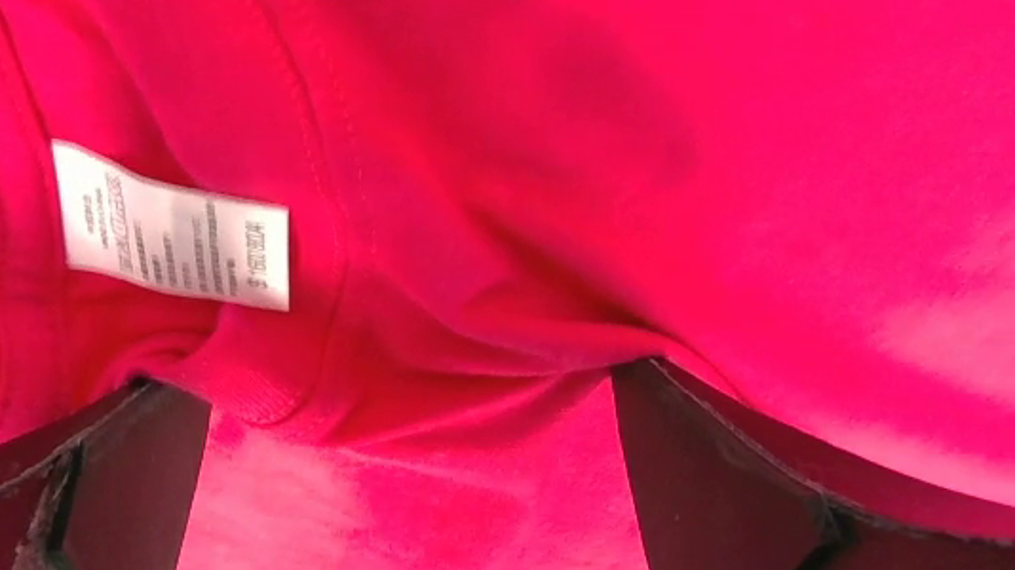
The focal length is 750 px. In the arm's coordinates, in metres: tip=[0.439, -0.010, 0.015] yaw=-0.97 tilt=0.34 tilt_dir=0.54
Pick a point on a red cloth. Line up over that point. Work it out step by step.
Red cloth: at (590, 92)
Going straight down, the gripper lands at: (408, 367)
Gap right in the image ≈ 0.028 m
Gap up in the image ≈ 0.059 m
Image right, in the arm's axes = (cos(yaw), sin(yaw)) = (cos(-0.97), sin(-0.97)) = (0.565, -0.825)
Image up, in the arm's axes = (-sin(yaw), cos(yaw)) = (0.825, 0.565)
Move = gap right × image right + gap up × image up = 0.028 × (0.565, -0.825) + 0.059 × (0.825, 0.565) = (0.064, 0.010) m
Target = tip + move = (0.439, -0.010) + (0.064, 0.010) = (0.503, 0.000) m
Length of the move = √(0.064² + 0.010²) = 0.065 m
Lined up before moving (within 0.02 m)? 0.065 ≥ 0.02, so no
